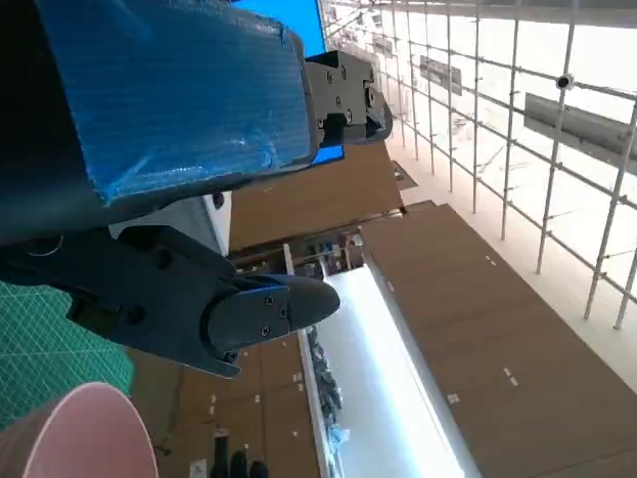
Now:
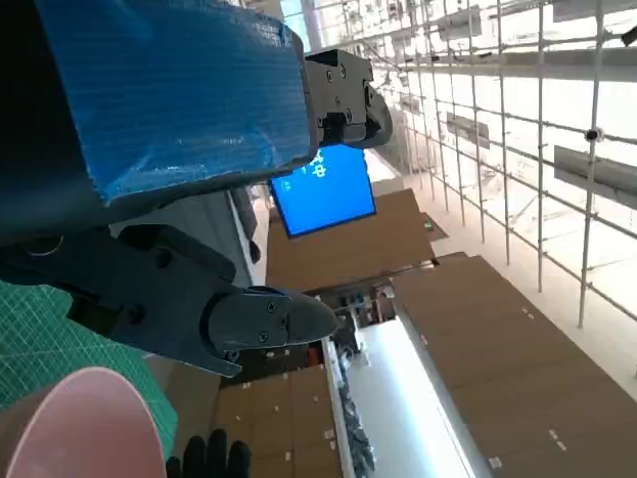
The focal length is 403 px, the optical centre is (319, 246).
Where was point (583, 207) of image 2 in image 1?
[549, 156]
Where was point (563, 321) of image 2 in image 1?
[523, 268]
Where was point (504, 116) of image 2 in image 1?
[478, 60]
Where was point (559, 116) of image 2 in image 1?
[532, 61]
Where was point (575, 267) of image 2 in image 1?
[537, 216]
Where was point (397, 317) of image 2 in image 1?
[365, 265]
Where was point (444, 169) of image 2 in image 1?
[415, 116]
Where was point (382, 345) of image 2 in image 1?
[350, 292]
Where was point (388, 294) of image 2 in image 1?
[356, 242]
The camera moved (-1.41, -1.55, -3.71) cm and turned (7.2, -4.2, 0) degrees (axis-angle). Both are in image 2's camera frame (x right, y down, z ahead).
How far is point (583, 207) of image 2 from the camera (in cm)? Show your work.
Same point in image 1: (549, 156)
Lens distortion: small
Without the rotation = (549, 156) rotated by (-7.2, 4.2, 0) degrees = (585, 205)
Shift in x = 585 - 583 = 2 px, too small to triangulate
Estimated depth ≈ 323.4 cm
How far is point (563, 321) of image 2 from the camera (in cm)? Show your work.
Same point in image 1: (523, 268)
Lens distortion: small
Without the rotation = (523, 268) rotated by (-7.2, 4.2, 0) degrees = (565, 321)
Shift in x = 565 - 563 = 2 px, too small to triangulate
Estimated depth ≈ 328.1 cm
